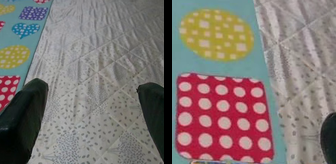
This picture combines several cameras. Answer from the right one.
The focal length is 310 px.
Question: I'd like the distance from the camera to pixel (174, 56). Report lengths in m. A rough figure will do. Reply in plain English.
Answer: It's roughly 0.49 m from the lens.

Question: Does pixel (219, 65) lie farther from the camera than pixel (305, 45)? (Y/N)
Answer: N

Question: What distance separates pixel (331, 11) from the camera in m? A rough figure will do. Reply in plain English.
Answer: I'd estimate 0.73 m.

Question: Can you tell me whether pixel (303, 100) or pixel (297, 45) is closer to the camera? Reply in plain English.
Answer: The nearer one is pixel (303, 100).

